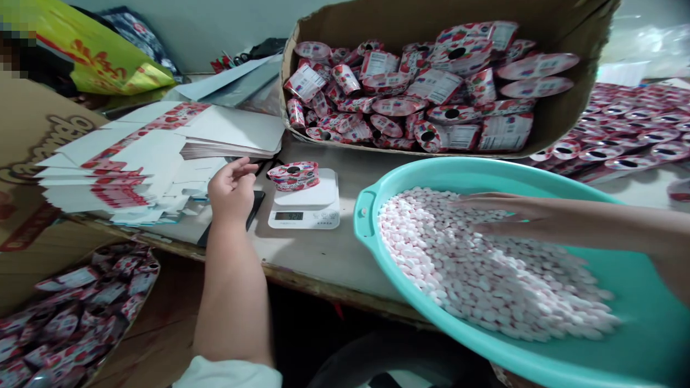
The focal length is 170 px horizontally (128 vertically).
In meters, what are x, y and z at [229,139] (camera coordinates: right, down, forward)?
(-0.255, -0.159, 0.346)

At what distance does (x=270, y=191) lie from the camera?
379 mm

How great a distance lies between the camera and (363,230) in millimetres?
218

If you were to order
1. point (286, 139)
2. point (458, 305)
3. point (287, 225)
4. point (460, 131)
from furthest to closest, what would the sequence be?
point (286, 139) > point (460, 131) > point (287, 225) > point (458, 305)

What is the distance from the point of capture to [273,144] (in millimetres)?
383

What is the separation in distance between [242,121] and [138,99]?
0.760 metres

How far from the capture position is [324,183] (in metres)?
0.361

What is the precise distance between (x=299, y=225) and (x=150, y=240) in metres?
0.293

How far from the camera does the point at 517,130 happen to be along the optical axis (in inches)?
14.58

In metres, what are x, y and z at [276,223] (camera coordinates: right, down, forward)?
(-0.126, 0.072, 0.306)

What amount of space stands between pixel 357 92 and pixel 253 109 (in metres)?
0.286

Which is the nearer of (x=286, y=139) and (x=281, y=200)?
(x=281, y=200)

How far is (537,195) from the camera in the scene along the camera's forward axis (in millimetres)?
323

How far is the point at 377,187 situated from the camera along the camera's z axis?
26.1 centimetres

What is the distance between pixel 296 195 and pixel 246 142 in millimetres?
201

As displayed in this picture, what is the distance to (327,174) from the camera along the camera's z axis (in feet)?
1.234

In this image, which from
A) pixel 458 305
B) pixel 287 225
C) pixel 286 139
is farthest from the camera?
pixel 286 139

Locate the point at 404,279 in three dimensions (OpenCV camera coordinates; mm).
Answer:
(58, 114, 186)

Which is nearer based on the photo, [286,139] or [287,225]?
[287,225]

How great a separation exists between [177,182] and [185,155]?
3.59 inches

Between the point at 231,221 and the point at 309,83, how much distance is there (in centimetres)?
40.8

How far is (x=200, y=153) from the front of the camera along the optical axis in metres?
0.333
